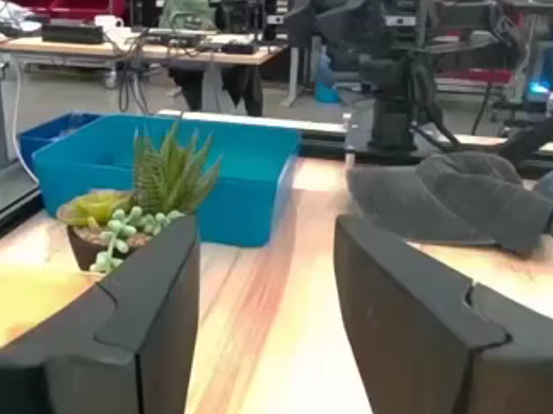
The straight-line distance between the small potted succulent at x=115, y=218 and the grey hat at x=451, y=201 is 13.5 inches.
The maximum extent of the grey hat at x=451, y=201 is roughly 7.7 inches.
Of the small potted succulent and the grey hat at x=451, y=201, the one with the larger depth is the grey hat.
